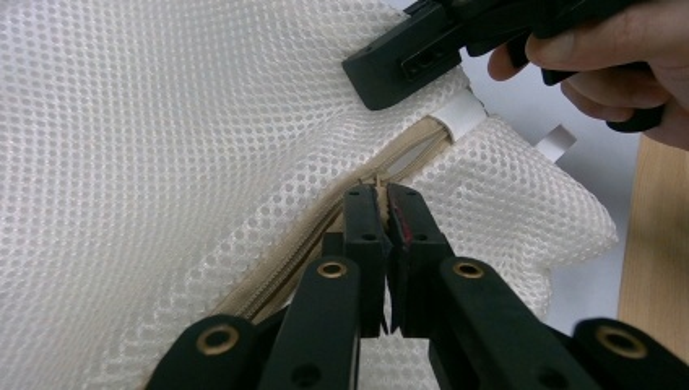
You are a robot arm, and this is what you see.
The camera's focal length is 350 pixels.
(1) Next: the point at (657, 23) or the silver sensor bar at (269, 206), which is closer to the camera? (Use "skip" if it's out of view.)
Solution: skip
(2) At which pixel can you see the beige zipper, and how far away, in inches? (Use "skip" if it's out of view.)
Solution: (410, 150), 5.8 inches
(3) What's the spatial distance between the point at (590, 285) and the point at (264, 281)?
Solution: Around 7.7 inches, point to point.
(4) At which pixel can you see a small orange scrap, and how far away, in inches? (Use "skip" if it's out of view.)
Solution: skip
